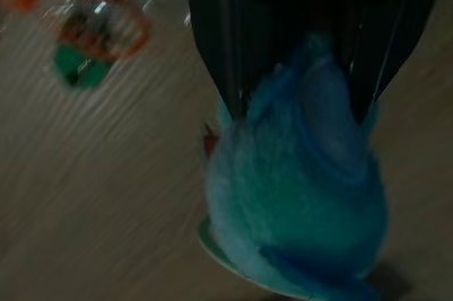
Prompt: Measure the width of the fob from the image.
[1] 0.011 m [2] 0.034 m [3] 0.019 m
Response: 2

